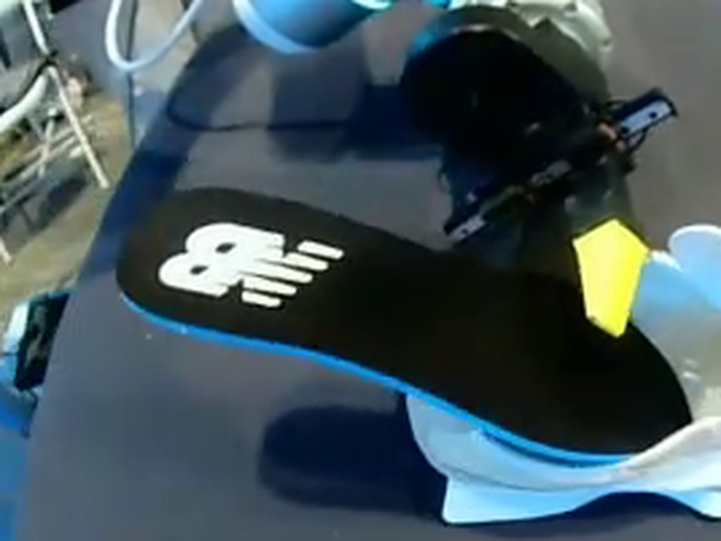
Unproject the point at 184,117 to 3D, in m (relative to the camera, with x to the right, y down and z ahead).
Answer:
(-0.185, -0.161, 0.549)

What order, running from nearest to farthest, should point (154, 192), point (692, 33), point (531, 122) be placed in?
point (531, 122) → point (154, 192) → point (692, 33)

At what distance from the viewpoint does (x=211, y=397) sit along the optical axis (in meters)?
0.355

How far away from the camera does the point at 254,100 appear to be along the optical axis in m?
0.538

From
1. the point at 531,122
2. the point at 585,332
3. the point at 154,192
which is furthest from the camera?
the point at 154,192

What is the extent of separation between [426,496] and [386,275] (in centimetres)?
16.4

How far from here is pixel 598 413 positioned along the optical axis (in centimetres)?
19.0

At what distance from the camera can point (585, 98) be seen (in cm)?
24.6

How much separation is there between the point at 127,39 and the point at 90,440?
2.349 feet

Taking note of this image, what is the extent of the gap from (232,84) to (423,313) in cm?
46.7

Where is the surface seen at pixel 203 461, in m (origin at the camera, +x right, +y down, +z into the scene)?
(-0.103, 0.110, 0.331)

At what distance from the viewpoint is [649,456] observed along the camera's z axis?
0.198 m

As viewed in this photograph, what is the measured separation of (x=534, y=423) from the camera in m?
0.174

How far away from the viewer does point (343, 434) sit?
1.058 ft

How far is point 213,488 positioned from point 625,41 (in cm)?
55.5

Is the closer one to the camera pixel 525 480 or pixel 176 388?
pixel 525 480

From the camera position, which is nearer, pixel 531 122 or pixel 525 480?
pixel 525 480

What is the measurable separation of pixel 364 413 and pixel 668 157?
317 mm

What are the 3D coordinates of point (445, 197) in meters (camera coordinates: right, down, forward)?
(0.060, -0.054, 0.415)

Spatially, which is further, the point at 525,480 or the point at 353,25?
the point at 353,25

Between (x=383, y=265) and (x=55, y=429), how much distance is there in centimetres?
32.1

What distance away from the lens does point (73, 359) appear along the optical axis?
40.2cm

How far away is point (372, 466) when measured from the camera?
0.307 metres
